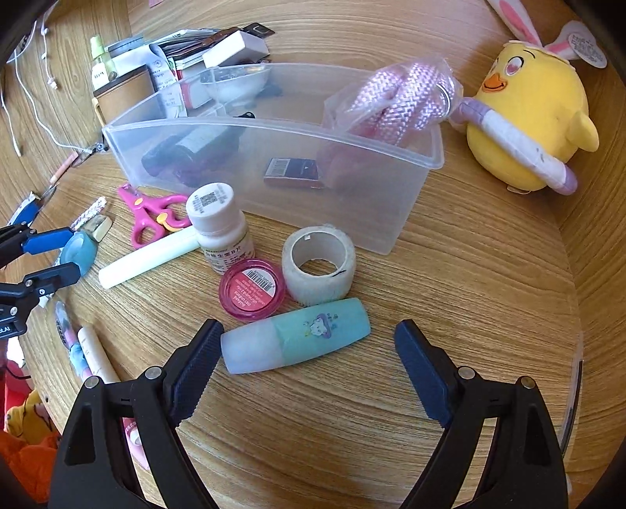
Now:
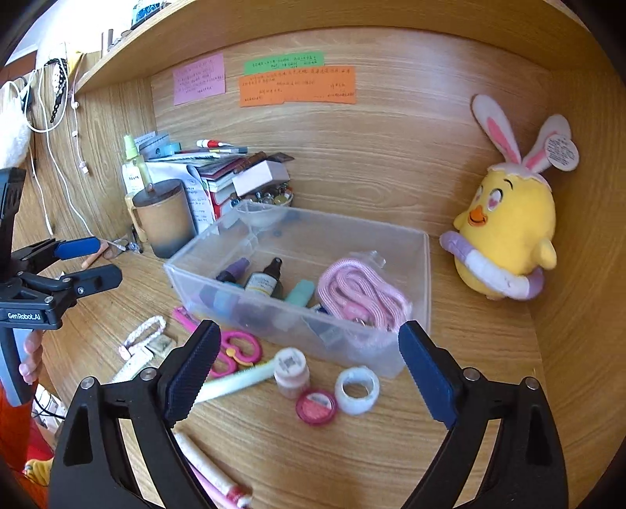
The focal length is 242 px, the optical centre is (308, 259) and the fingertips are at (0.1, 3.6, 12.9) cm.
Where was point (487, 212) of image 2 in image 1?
[505, 76]
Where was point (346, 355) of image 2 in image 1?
[311, 210]
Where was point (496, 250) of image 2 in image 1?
[521, 118]
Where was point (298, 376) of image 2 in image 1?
[219, 221]
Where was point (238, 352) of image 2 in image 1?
[170, 217]
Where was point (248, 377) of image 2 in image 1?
[174, 246]
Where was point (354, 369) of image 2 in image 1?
[315, 229]
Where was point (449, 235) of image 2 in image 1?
[459, 100]
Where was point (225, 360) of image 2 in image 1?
[154, 228]
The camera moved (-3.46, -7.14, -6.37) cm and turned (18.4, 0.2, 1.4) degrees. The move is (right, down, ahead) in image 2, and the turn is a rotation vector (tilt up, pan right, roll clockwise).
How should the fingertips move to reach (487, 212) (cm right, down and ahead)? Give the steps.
Match in image 1: (505, 76)
Lens distortion: too large to triangulate
Depth by eye ≈ 22.7 cm
Right of the camera ≈ 21.4 cm
Down from the camera ≈ -5.7 cm
From the fingertips = (right, down, depth) − fingertips = (21.4, -5.7, 22.7) − (0.1, 3.6, 12.9) = (21.3, -9.3, 9.8) cm
Between the fingers? no
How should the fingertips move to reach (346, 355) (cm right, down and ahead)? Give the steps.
Match in image 1: (311, 210)
Lens distortion: too large to triangulate
Depth by eye ≈ 20.3 cm
Right of the camera ≈ 3.4 cm
Down from the camera ≈ 8.5 cm
From the fingertips = (right, down, depth) − fingertips = (3.4, 8.5, 20.3) − (0.1, 3.6, 12.9) = (3.3, 4.9, 7.4) cm
Between the fingers? no
